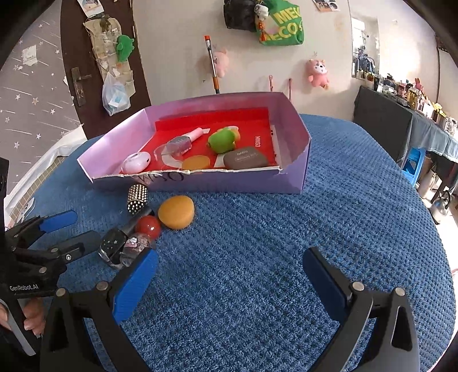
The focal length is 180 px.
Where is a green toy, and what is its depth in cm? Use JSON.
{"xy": [220, 141], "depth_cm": 23.7}
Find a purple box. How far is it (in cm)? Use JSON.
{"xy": [100, 162], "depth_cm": 23.8}
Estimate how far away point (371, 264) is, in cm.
10.9
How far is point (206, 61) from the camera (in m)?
1.02
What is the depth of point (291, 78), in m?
1.03
